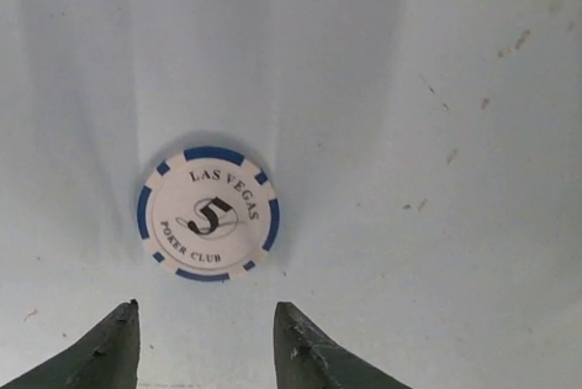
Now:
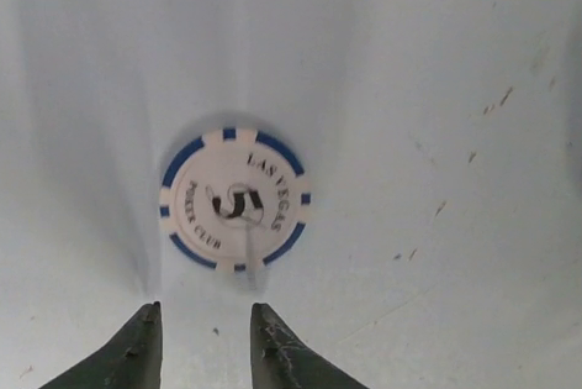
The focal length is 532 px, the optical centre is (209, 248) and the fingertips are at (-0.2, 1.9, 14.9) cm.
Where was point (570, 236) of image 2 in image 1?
out of view
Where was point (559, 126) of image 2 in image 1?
[575, 72]
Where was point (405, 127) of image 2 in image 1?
[418, 70]
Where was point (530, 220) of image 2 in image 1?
[544, 172]
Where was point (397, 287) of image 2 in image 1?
[405, 240]
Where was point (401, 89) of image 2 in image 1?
[415, 30]
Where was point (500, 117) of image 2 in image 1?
[514, 63]
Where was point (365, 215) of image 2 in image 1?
[375, 162]
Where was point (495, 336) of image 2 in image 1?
[504, 296]
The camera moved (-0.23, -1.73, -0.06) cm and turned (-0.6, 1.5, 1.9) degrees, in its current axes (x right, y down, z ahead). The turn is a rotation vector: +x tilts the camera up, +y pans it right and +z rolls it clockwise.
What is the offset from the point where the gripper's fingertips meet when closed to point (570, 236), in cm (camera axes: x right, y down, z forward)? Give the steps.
Match in image 1: out of view, so can't triangulate
Depth ≈ 14.8 cm
Right of the camera = (x - centre x) × depth / focal length = (570 - 209) × 14.8 / 532 = 10.0 cm
Down from the camera = (y - centre y) × depth / focal length = (236 - 248) × 14.8 / 532 = -0.3 cm
Offset = (right, down, depth) - fingertips = (10.0, -0.3, 14.8) - (-0.2, 1.9, 14.9) = (10.2, -2.2, -0.1) cm
Between the fingers? no
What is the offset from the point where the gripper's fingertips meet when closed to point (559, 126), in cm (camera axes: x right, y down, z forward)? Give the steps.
Match in image 1: (575, 72)
Lens distortion: small
With the camera's turn undone = (575, 72) rotated by (0.6, -1.5, -1.9) degrees = (550, 57)
Disparity in y = 57 - 126 = -69 px
Pixels from centre = 57 - 248 = -191 px
Depth = (focal length × move down - pixels from centre × move ahead) / disparity = (532 × (-1.73) - (-191) × (-0.06)) / (-69) = (-920.36 - 11.46) / (-69) = -931.82 / (-69) = 13.5 cm
Right of the camera = (x - centre x) × depth / focal length = (559 - 209) × 13.5 / 532 = 8.9 cm
Down from the camera = (y - centre y) × depth / focal length = (126 - 248) × 13.5 / 532 = -3.1 cm
Offset = (right, down, depth) - fingertips = (8.9, -3.1, 13.5) - (-0.2, 1.9, 14.9) = (9.1, -5.0, -1.4) cm
Between the fingers? no
